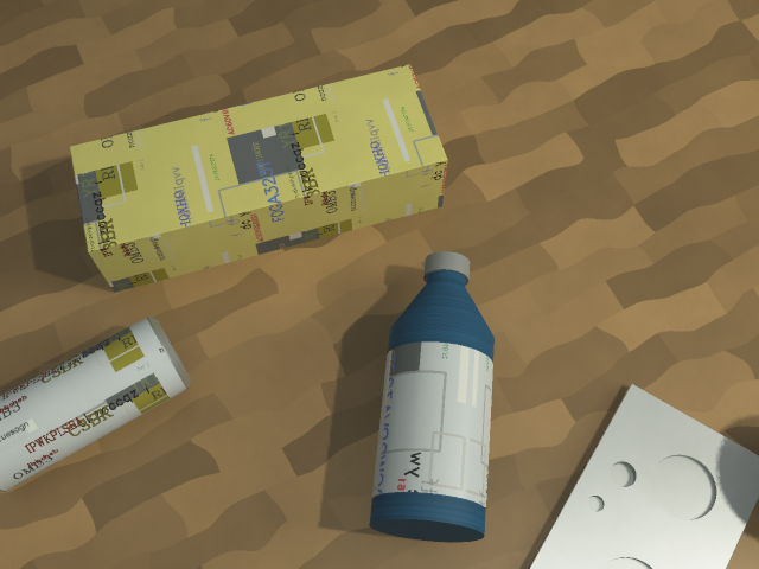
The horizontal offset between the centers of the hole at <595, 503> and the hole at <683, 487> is 5.7 centimetres.
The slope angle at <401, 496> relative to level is 30°.
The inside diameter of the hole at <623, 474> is 1.6 centimetres.
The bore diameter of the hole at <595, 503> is 1.0 centimetres.
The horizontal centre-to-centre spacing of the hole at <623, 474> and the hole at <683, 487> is 3.8 centimetres.
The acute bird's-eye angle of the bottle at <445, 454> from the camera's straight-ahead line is 6°.
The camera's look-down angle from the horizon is 65°.
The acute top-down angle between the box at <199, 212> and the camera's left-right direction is 17°.
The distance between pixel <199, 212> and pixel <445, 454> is 22.2 centimetres.
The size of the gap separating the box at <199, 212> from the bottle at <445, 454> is 5.3 centimetres.
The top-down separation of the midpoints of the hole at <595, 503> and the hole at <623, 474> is 2.6 centimetres.
